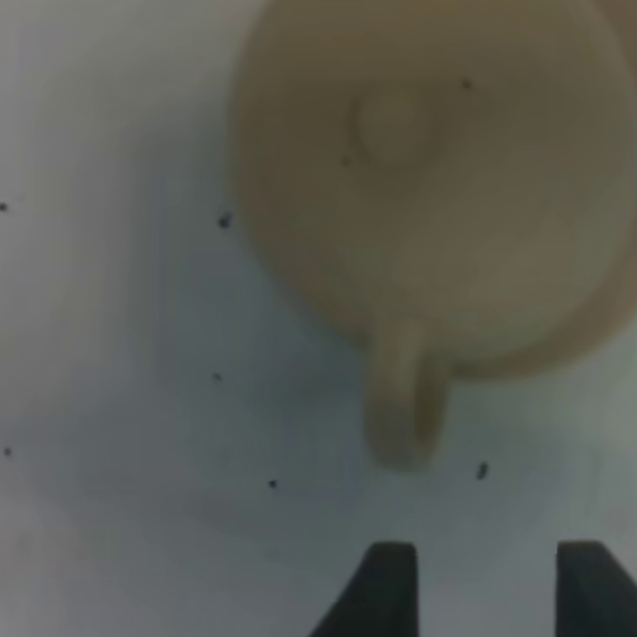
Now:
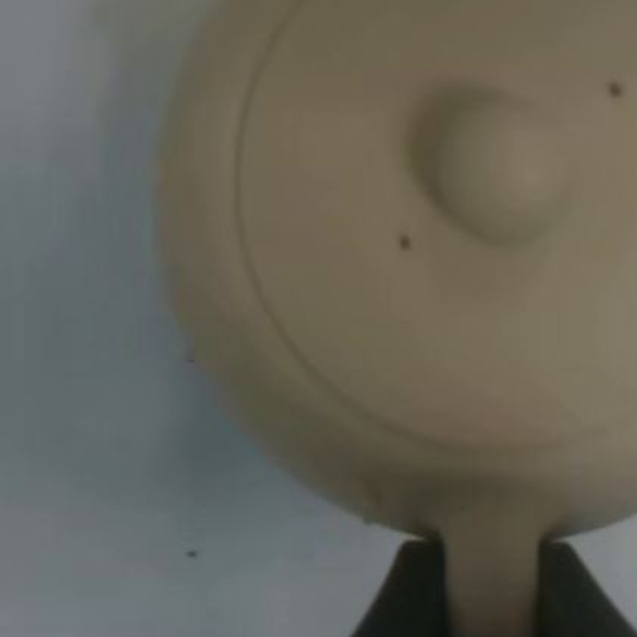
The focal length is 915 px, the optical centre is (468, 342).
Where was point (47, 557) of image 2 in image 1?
[105, 371]
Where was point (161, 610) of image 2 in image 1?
[179, 418]
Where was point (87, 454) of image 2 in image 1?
[137, 292]
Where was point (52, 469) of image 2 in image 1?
[113, 303]
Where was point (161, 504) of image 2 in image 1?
[184, 333]
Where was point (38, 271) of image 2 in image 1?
[115, 155]
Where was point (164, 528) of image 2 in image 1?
[185, 352]
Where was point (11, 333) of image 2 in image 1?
[94, 199]
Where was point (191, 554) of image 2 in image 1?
[202, 374]
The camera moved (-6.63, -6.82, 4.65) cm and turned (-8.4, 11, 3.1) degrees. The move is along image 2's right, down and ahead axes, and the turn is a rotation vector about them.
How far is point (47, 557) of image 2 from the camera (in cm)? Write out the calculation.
In image 1: (105, 371)
Lens distortion: small
Corrected for the turn = (105, 371) rotated by (8.4, -11, -3.1) degrees = (-122, 259)
Disparity in y = 259 - 557 = -298 px
Pixels from centre = 259 - 342 = -83 px
Depth = (focal length * move down - pixels from centre * move ahead) / disparity = (915 * (-6.82) - (-83) * 4.65) / (-298) = (-6240.3 - (-385.95)) / (-298) = -5854.35 / (-298) = 19.6 cm
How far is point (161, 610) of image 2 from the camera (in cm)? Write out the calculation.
In image 1: (179, 418)
Lens distortion: small
Corrected for the turn = (179, 418) rotated by (8.4, -11, -3.1) degrees = (-27, 306)
Disparity in y = 306 - 610 = -304 px
Pixels from centre = 306 - 342 = -36 px
Depth = (focal length * move down - pixels from centre * move ahead) / disparity = (915 * (-6.82) - (-36) * 4.65) / (-304) = (-6240.3 - (-167.4)) / (-304) = -6072.9 / (-304) = 20.0 cm
